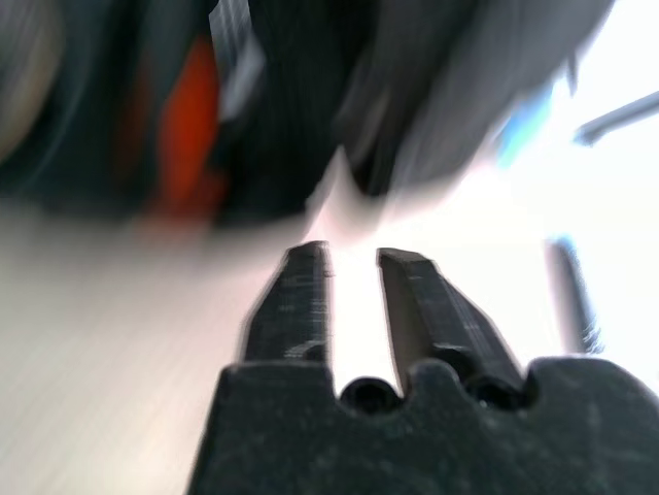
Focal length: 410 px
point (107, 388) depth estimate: 11 centimetres.
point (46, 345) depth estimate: 11 centimetres.
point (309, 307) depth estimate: 7 centimetres.
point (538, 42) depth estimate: 13 centimetres.
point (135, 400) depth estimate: 12 centimetres.
